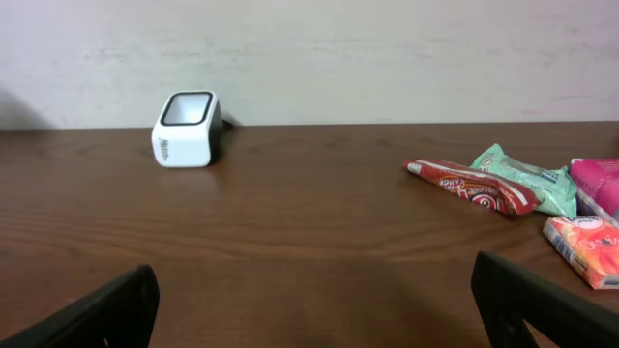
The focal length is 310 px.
deeper of the spot at 542,235 and the spot at 281,64: spot at 281,64
the spot at 475,35 camera distance (centimeters): 51.2
distance between the spot at 126,235 and the spot at 494,77 (centimeters): 61.8
front-most of the spot at 202,247, the spot at 346,147: spot at 202,247
the spot at 494,77 z-depth (centimeters): 54.7
the spot at 126,235 depth value (centimeters): 36.1
real distance the spot at 542,235 to the spot at 202,247 (centimeters): 36.7
